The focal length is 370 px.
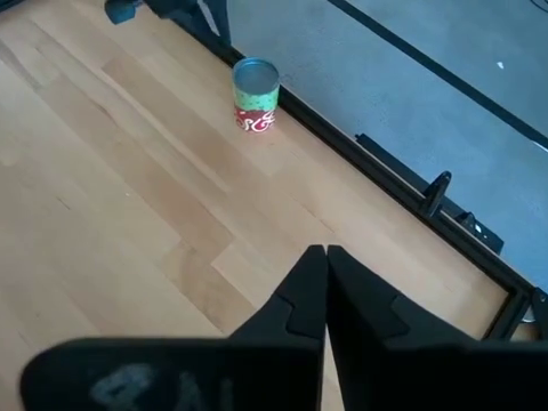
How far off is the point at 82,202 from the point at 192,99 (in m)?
0.213

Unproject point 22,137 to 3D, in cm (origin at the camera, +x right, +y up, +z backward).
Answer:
(-34.5, 9.3, -51.9)

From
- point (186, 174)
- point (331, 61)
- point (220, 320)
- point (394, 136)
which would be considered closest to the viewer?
point (220, 320)

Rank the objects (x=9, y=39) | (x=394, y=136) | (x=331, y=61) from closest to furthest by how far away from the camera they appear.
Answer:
1. (x=9, y=39)
2. (x=394, y=136)
3. (x=331, y=61)

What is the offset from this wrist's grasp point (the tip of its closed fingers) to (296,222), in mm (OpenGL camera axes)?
(15, -4, -390)

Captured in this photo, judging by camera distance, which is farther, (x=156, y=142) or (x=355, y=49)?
(x=355, y=49)

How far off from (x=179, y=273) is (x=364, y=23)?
1.766 metres

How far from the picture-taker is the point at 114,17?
0.391 meters

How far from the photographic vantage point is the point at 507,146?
5.260 ft

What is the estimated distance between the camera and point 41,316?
1.416 feet

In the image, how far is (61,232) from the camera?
47.2cm

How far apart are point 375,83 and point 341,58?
0.198 meters

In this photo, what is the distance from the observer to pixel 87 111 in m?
0.543

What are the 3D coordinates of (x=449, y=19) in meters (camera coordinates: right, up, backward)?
(0.916, 0.969, -1.882)

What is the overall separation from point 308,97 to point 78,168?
124.5 cm

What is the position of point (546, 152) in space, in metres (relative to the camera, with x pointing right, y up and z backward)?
(1.231, 0.240, -1.611)

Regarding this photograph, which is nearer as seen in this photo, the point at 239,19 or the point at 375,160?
the point at 375,160

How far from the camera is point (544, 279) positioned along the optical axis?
4.523 ft

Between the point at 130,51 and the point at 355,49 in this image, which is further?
the point at 355,49

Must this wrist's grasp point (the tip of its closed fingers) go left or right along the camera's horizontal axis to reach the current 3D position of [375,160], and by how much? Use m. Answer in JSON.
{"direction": "right", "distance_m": 0.132}

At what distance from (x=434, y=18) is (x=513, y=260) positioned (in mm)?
1281

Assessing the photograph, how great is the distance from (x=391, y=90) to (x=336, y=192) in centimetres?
132.9

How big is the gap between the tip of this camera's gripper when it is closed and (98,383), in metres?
0.080

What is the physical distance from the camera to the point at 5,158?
0.506m

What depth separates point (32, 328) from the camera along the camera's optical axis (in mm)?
426

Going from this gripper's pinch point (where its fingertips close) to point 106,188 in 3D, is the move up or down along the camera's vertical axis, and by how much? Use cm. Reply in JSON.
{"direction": "up", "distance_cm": 4.0}

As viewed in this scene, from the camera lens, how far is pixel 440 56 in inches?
69.93
